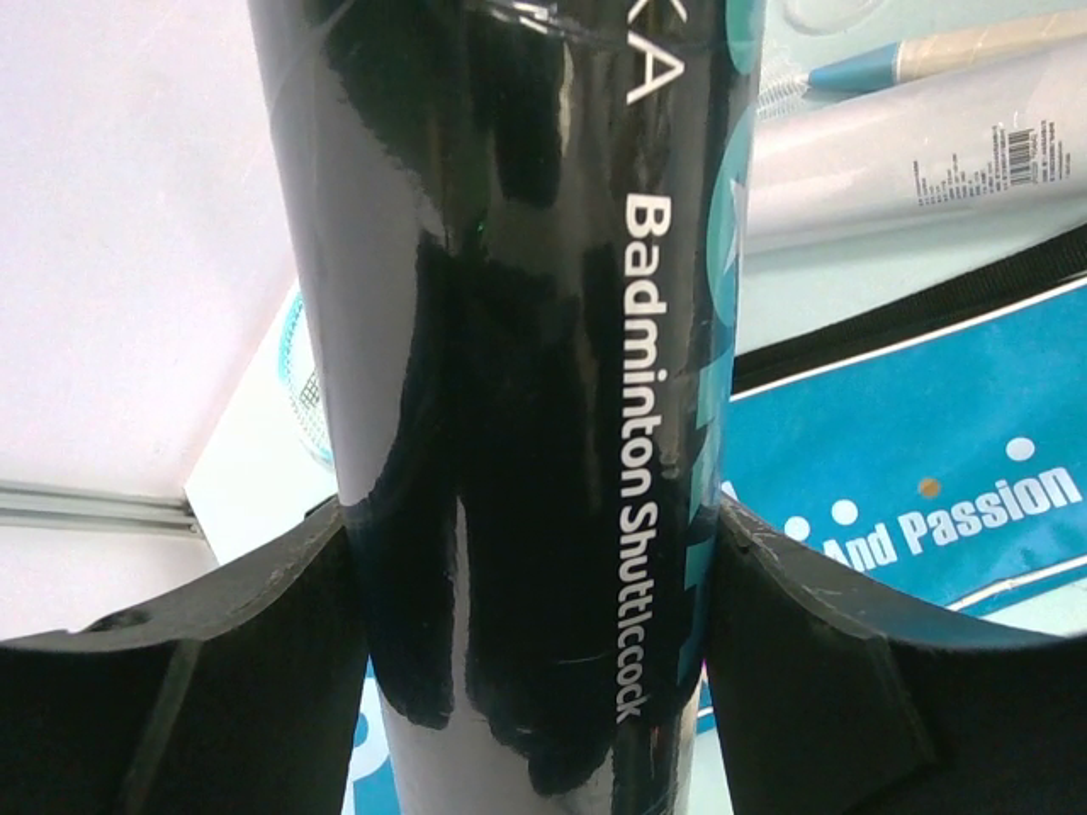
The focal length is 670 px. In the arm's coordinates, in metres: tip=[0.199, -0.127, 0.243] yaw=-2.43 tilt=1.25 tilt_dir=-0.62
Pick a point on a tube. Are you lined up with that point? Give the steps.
Tube: at (948, 145)
Where the gripper would land if it went straight down: (541, 491)
Error right in the image ≈ 0.088 m
Error up in the image ≈ 0.165 m
Image right, in the arm's axes = (cos(yaw), sin(yaw)) = (cos(-2.43), sin(-2.43)) = (-0.757, -0.653)
Image up, in the arm's axes = (-sin(yaw), cos(yaw)) = (0.653, -0.757)
Move = error right × image right + error up × image up = 0.088 × (-0.757, -0.653) + 0.165 × (0.653, -0.757) = (0.041, -0.182) m
Goal = tip + move = (0.199, -0.127) + (0.041, -0.182) = (0.240, -0.309) m
Length of the move = √(0.041² + (-0.182)²) = 0.187 m
Lined up (within 0.02 m)? 0.187 ≥ 0.02, so no
